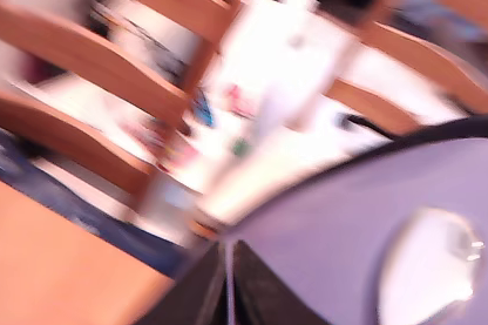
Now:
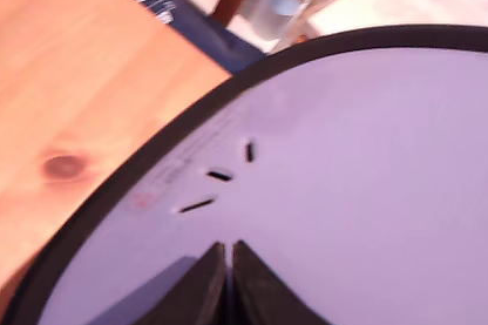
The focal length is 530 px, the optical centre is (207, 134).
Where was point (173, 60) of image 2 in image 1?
[108, 268]
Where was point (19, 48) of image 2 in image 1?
out of view
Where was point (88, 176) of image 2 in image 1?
out of view
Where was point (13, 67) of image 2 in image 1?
out of view
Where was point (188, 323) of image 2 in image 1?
on the gripper
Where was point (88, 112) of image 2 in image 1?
out of view
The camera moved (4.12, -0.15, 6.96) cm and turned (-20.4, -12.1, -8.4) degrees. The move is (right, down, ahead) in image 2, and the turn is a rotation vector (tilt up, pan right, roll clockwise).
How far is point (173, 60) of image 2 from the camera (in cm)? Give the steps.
In image 1: (108, 268)
Lens distortion: small
Without the rotation = (108, 268) rotated by (20.4, 12.1, 8.4) degrees = (219, 69)
Parallax in x = 219 - 173 = 46 px
Pixels from centre = 219 - 207 = 12 px
Depth = (focal length * move right - pixels from centre * move ahead) / parallax = (530 * 4.12 - 12 * 6.96) / 46 = (2183.6 - 83.52) / 46 = 2100.08 / 46 = 45.7 cm
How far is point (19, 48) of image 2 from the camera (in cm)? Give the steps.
In image 1: out of view, so can't triangulate
Depth: about 41.4 cm
